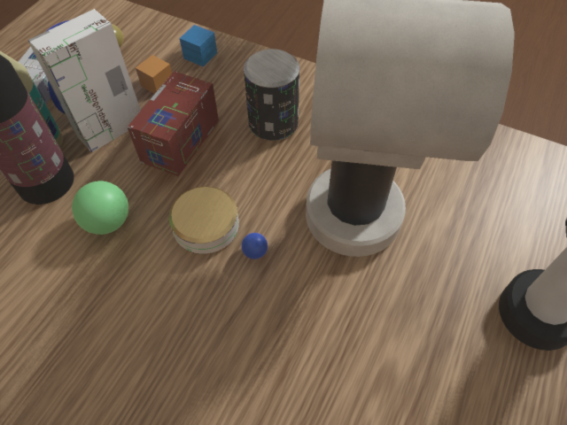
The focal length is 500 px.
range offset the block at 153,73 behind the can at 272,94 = 10.7 cm
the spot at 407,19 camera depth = 27.2 cm
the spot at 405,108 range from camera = 27.5 cm
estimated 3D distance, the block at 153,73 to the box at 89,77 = 13.6 cm
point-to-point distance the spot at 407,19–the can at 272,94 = 39.1 cm
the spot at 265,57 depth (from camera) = 66.6 cm
